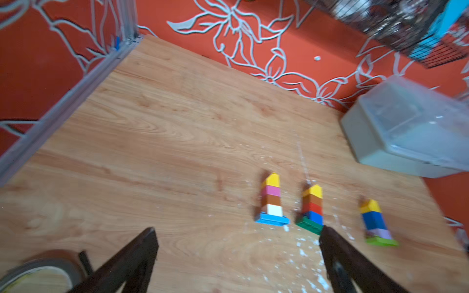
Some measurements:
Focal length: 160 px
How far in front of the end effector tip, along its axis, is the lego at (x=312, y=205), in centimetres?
20.2 cm.
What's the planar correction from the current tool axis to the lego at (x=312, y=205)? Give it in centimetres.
16.6 cm to the right, 19.4 cm down.
